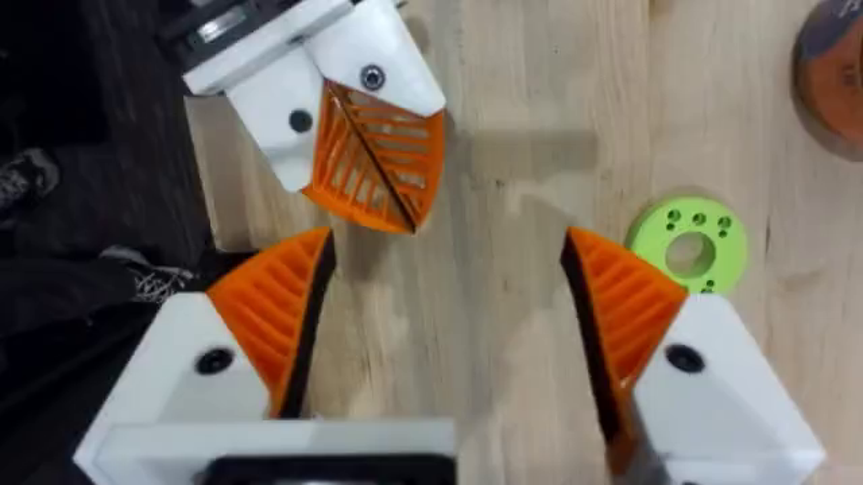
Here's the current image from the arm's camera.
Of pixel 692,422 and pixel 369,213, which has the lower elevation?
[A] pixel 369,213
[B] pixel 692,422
A
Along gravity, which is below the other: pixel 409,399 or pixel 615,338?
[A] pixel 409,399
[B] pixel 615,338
A
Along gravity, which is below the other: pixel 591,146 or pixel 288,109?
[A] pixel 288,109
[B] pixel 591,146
B
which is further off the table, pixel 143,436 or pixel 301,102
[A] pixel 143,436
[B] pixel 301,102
A
